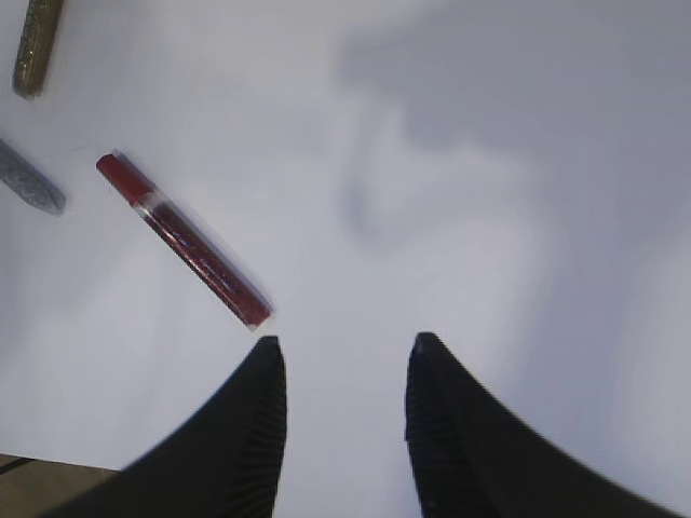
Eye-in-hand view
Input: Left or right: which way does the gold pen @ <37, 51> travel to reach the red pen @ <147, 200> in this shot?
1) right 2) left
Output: 1
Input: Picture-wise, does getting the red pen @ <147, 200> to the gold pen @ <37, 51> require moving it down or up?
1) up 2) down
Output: 1
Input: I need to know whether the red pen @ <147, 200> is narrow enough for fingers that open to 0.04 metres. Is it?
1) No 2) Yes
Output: 2
